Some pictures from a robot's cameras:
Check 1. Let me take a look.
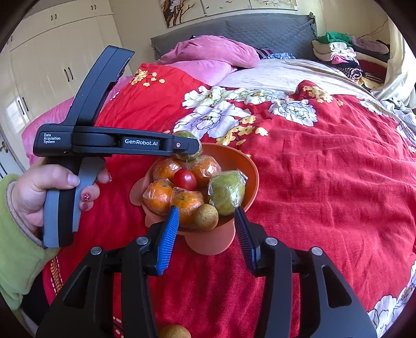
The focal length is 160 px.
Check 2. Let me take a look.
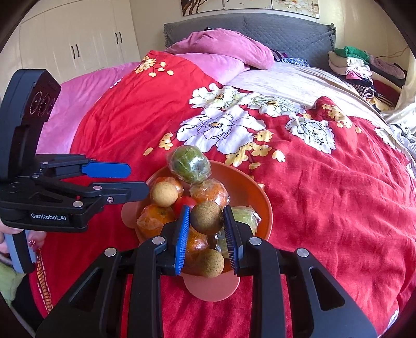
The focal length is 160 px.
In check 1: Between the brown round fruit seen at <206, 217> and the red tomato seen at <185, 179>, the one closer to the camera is the brown round fruit.
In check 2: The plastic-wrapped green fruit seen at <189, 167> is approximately 1.8 in in width.
